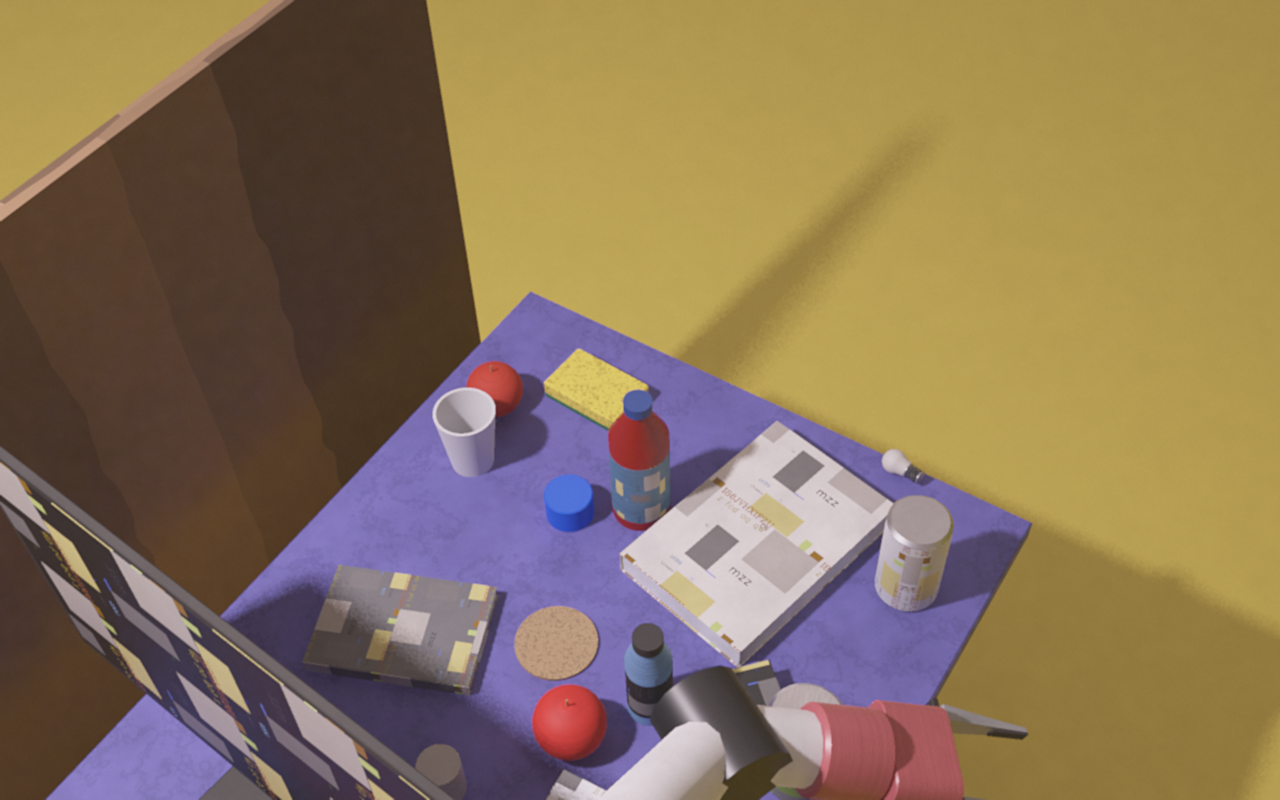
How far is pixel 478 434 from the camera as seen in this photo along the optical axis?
1548 mm

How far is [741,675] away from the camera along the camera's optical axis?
141.3cm

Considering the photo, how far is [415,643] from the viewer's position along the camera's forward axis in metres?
1.46

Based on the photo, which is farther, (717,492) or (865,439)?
(865,439)

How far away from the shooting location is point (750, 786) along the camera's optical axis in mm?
1040

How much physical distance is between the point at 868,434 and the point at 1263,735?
75.3 cm

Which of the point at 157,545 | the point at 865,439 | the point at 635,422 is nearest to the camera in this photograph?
the point at 635,422

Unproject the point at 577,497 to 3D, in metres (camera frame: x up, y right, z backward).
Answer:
(-0.105, -0.068, -1.548)

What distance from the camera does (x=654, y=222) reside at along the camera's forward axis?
9.042 ft

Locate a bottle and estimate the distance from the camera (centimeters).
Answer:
(639, 463), 146.9 centimeters

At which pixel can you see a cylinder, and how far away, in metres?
(443, 769), 1.334 metres

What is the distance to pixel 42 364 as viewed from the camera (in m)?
1.29

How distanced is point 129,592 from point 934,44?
95.47 inches

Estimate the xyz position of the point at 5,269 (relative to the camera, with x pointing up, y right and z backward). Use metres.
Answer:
(0.110, -0.536, -1.209)

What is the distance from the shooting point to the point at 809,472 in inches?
61.75

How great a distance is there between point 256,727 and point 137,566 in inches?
6.95

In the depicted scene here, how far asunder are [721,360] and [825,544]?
3.419ft

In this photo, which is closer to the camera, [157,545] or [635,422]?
[635,422]

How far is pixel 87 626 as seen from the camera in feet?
4.34
